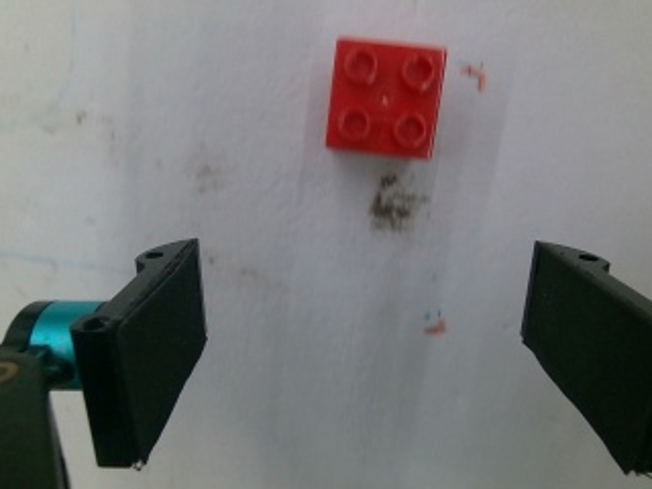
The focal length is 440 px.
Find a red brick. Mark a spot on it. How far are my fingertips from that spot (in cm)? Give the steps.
Where the fingertips would meet: at (359, 274), depth: about 11.4 cm
Red brick: at (390, 96), depth: about 14.9 cm
Ahead = object depth - fingertip depth = 14.9 - 11.4 = 3.5 cm
Right of the fingertips: about 1.3 cm
Down from the fingertips: about -5.7 cm
Straight-line distance = sqrt(ahead^2 + right^2 + down^2) = sqrt(3.5^2 + 1.3^2 + (-5.7)^2) = 6.8 cm
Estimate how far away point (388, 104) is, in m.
0.150
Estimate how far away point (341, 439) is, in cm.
19.9
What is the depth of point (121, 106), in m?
0.176
